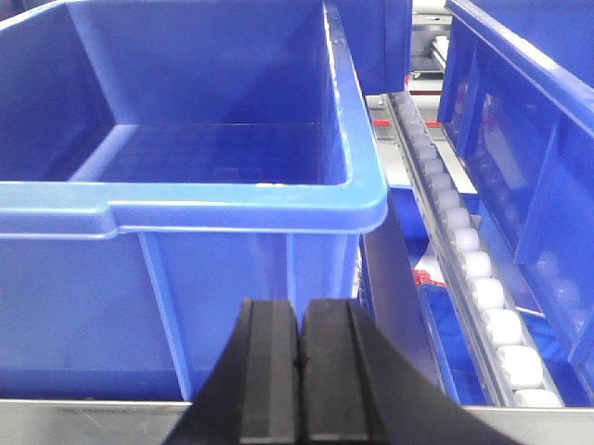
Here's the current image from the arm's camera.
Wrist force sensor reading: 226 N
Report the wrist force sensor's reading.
226 N
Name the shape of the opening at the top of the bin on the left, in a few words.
Roughly rectangular
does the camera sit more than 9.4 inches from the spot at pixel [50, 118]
yes
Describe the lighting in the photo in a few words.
Bright, with pale highlights
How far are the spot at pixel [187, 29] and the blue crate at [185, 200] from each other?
About 18.3 inches, straight-line.
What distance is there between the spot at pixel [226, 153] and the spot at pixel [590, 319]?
I'd say 16.8 inches.
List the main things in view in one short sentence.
Blue plastic bins, a metal track with white rollers, and dark gripper fingers are in view.
